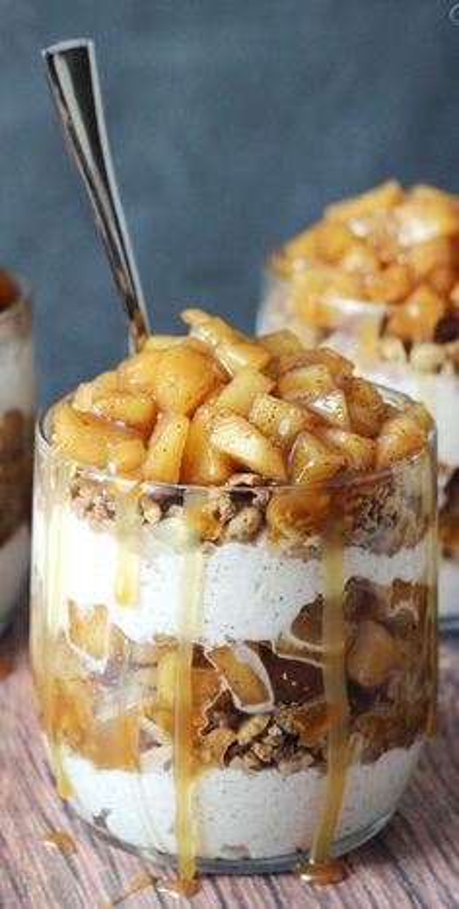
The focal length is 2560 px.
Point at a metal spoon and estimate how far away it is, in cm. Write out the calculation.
Position in the image: (98, 168)
Opposite edges: (63, 43), (141, 347)
Apparent size = sqrt((141 - 63)^2 + (347 - 43)^2) = 314 px
True size ≈ 7.0 cm
Depth = focal length * true size / apparent size = 2560 * 7.0 / 314 = 57.1 cm
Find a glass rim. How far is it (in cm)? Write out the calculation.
Position in the image: (242, 489)
Opposite edges: (39, 450), (432, 454)
Apparent size = sqrt((432 - 39)^2 + (454 - 450)^2) = 393 px
True size ≈ 7.7 cm
Depth = focal length * true size / apparent size = 2560 * 7.7 / 393 = 50.2 cm
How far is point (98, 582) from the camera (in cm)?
51.0
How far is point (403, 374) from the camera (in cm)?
62.4
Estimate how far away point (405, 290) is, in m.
0.630
